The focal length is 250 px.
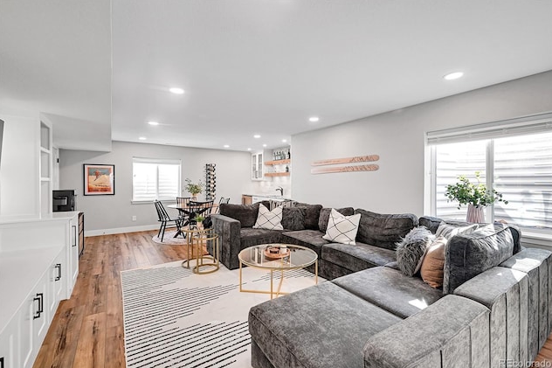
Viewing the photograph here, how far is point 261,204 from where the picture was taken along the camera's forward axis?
186 inches

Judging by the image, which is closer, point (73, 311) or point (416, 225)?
point (73, 311)

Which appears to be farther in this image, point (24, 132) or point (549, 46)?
point (24, 132)

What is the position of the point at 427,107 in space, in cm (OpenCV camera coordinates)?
(199, -100, 329)

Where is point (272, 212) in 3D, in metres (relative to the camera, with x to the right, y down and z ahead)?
(-0.05, 0.51, 4.44)

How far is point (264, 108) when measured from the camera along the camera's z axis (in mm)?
3606

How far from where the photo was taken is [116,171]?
6.47 metres

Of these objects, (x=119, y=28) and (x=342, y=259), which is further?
(x=342, y=259)

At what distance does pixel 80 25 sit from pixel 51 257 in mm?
1952

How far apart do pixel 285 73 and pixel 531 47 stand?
1.96m

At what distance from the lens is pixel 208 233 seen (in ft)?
12.5

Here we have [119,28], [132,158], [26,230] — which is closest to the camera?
[119,28]

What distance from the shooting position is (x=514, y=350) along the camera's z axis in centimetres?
148

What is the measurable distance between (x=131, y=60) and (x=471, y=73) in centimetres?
313

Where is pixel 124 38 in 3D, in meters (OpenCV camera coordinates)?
(-1.09, -1.04, 1.80)

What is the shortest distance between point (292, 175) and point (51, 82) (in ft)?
14.3

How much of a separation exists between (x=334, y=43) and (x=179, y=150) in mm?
6265

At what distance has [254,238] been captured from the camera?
3924 mm

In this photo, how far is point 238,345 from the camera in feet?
6.53

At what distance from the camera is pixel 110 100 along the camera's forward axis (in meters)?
2.47

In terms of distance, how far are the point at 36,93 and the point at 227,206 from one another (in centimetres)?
284

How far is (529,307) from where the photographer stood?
167cm

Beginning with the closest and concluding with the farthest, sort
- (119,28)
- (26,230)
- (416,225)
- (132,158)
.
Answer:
(119,28)
(26,230)
(416,225)
(132,158)
